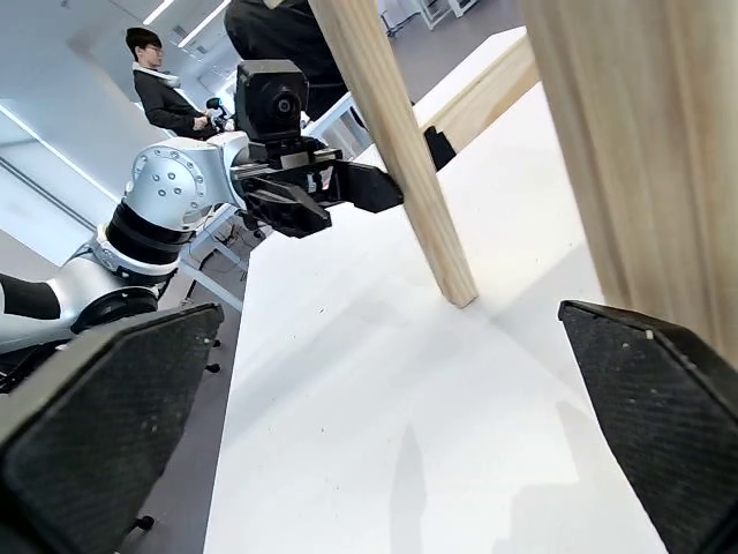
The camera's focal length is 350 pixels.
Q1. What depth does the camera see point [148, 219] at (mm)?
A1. 309 millimetres

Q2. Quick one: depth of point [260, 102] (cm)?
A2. 25.4 centimetres

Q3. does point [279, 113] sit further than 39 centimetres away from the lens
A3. no

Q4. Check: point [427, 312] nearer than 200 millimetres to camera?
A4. no

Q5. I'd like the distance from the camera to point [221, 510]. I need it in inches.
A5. 11.3 inches

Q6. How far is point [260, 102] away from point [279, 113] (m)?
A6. 0.015 metres

